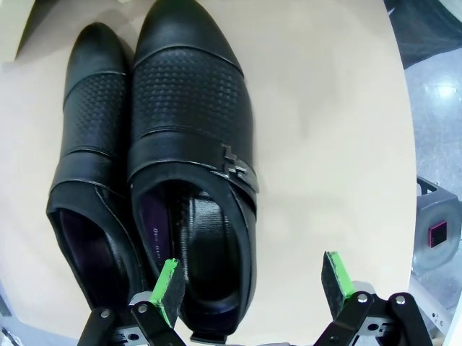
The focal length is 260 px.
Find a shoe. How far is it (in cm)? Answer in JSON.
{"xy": [193, 178], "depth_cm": 13.1}
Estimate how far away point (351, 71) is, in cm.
20.6
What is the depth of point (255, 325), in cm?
24.9
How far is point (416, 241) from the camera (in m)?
0.68
